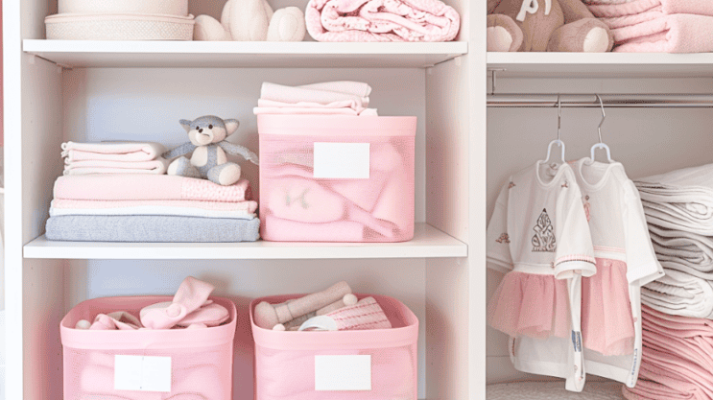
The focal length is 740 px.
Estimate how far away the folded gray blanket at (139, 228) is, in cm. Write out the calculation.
Edges: (45, 228), (259, 228)
Physical span ≈ 38.4 cm
Apparent span = 259 - 45 = 214 px
Distance = focal length × physical span / apparent span = 740 × 38.4 / 214 = 132.8 cm
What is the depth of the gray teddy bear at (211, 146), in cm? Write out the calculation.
Edges: (165, 157), (257, 157)
Physical span ≈ 17.9 cm
Apparent span = 257 - 165 = 92 px
Distance = focal length × physical span / apparent span = 740 × 17.9 / 92 = 144.0 cm
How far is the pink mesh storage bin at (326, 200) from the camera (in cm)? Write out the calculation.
Edges: (259, 177), (414, 177)
Physical span ≈ 27.9 cm
Apparent span = 414 - 259 = 155 px
Distance = focal length × physical span / apparent span = 740 × 27.9 / 155 = 133.2 cm
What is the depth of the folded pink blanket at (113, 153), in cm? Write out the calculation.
Edges: (62, 151), (165, 151)
Physical span ≈ 19.6 cm
Apparent span = 165 - 62 = 103 px
Distance = focal length × physical span / apparent span = 740 × 19.6 / 103 = 140.8 cm
